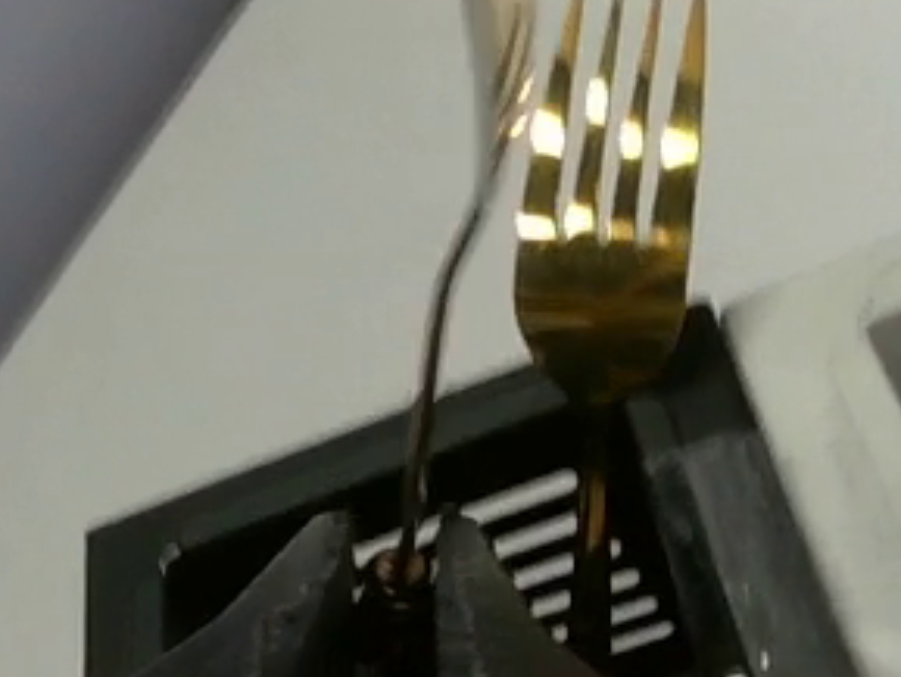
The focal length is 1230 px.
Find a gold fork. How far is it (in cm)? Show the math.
Pixel: (603, 276)
Endpoints: (518, 312), (676, 328)
Apparent size = √((676 − 518)² + (328 − 312)²) = 159 px
True size ≈ 2.1 cm
Depth = focal length × true size / apparent size = 1230 × 2.1 / 159 = 16.2 cm
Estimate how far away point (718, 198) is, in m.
0.347
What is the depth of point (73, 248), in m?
0.468
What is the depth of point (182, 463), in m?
0.378
